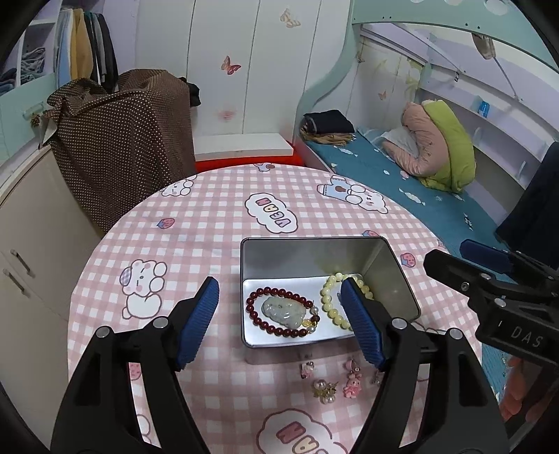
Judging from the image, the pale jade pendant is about 4 centimeters long.
